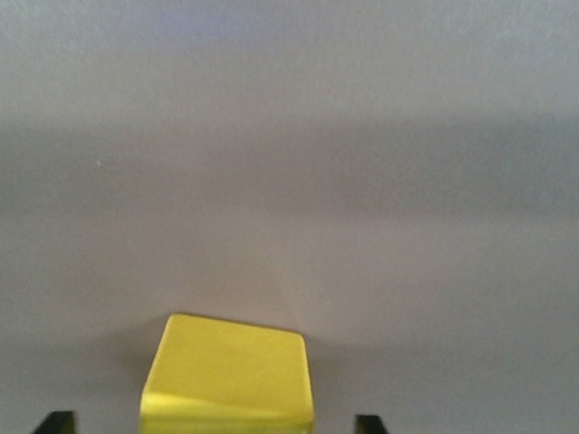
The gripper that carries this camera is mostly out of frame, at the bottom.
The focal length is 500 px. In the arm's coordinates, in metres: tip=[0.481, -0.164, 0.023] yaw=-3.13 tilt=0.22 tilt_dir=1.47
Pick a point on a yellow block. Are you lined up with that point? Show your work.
Yellow block: pixel (223, 426)
Spot straight below the gripper: (220, 429)
Offset right in the image ≈ 0.002 m
Offset up in the image ≈ 0.014 m
Image right, in the arm's axes = (cos(yaw), sin(yaw)) = (cos(-3.13), sin(-3.13)) = (-1.000, -0.012)
Image up, in the arm's axes = (-sin(yaw), cos(yaw)) = (0.012, -1.000)
Move = offset right * image right + offset up * image up = 0.002 * (-1.000, -0.012) + 0.014 * (0.012, -1.000) = (-0.002, -0.014) m
Goal = tip + move = (0.481, -0.164) + (-0.002, -0.014) = (0.479, -0.178) m
Distance to move = sqrt((-0.002)^2 + (-0.014)^2) = 0.014 m
Lined up (within 0.02 m)? 0.014 < 0.02, so yes
